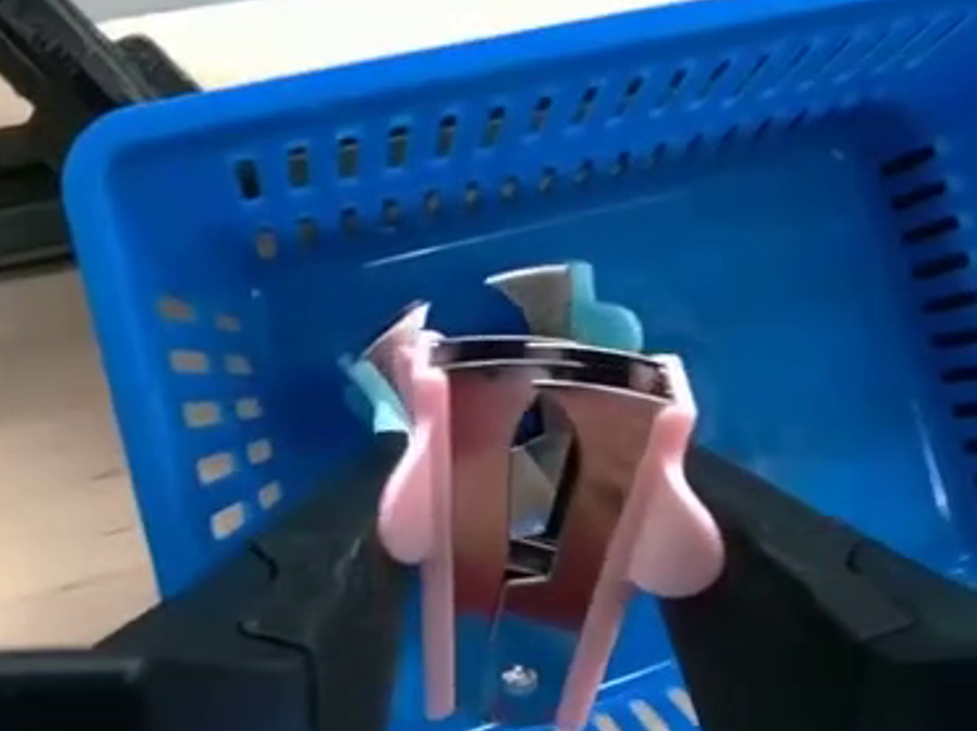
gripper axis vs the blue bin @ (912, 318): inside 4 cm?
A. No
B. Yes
A
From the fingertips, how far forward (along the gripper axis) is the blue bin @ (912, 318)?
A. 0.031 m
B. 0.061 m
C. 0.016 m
B
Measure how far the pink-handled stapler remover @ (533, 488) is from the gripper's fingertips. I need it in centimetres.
0.7 cm.
